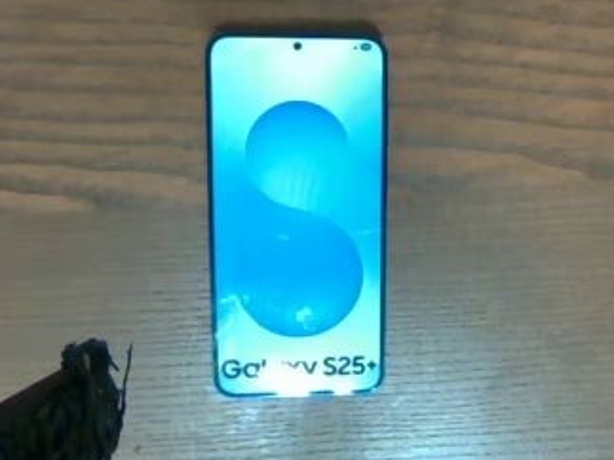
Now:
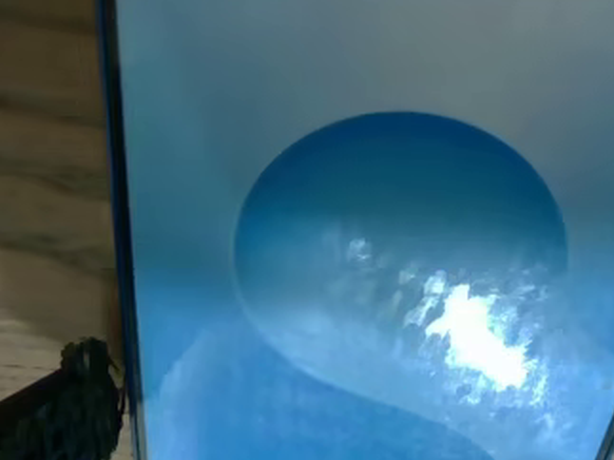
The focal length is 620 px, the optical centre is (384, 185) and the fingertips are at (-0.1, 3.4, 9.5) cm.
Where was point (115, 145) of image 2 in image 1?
[208, 125]
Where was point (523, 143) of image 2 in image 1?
[326, 105]
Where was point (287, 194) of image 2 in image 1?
[261, 131]
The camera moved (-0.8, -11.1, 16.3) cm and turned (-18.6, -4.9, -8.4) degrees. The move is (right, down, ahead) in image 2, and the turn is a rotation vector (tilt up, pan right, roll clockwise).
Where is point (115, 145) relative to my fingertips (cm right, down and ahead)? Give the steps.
In image 1: (208, 125)
Lens distortion: small
Corrected for the turn = (208, 125) rotated by (18.6, 4.9, 8.4) degrees = (277, -113)
Disparity in y = -113 - 145 = -258 px
Pixels from centre = -113 - 185 = -298 px
Depth = (focal length * move down - pixels from centre * move ahead) / disparity = (620 * (-11.1) - (-298) * 16.3) / (-258) = (-6882 - (-4857.4)) / (-258) = -2024.6 / (-258) = 7.8 cm
Right of the camera = (x - centre x) * depth / focal length = (115 - 384) * 7.8 / 620 = -3.4 cm
Down from the camera = (y - centre y) * depth / focal length = (145 - 185) * 7.8 / 620 = -0.5 cm
From the fingertips = (right, down, depth) - fingertips = (-3.4, -0.5, 7.8) - (-0.1, 3.4, 9.5) = (-3.3, -3.9, -1.7) cm
If I closed now, would that point be between the fingertips? no
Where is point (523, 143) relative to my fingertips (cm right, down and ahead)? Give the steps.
In image 1: (326, 105)
Lens distortion: small
Corrected for the turn = (326, 105) rotated by (18.6, 4.9, 8.4) degrees = (406, -120)
Disparity in y = -120 - 143 = -263 px
Pixels from centre = -120 - 185 = -305 px
Depth = (focal length * move down - pixels from centre * move ahead) / disparity = (620 * (-11.1) - (-305) * 16.3) / (-263) = (-6882 - (-4971.5)) / (-263) = -1910.5 / (-263) = 7.3 cm
Right of the camera = (x - centre x) * depth / focal length = (523 - 384) * 7.3 / 620 = 1.6 cm
Down from the camera = (y - centre y) * depth / focal length = (143 - 185) * 7.3 / 620 = -0.5 cm
From the fingertips = (right, down, depth) - fingertips = (1.6, -0.5, 7.3) - (-0.1, 3.4, 9.5) = (1.7, -3.9, -2.2) cm
If I closed now, would that point be between the fingertips? no
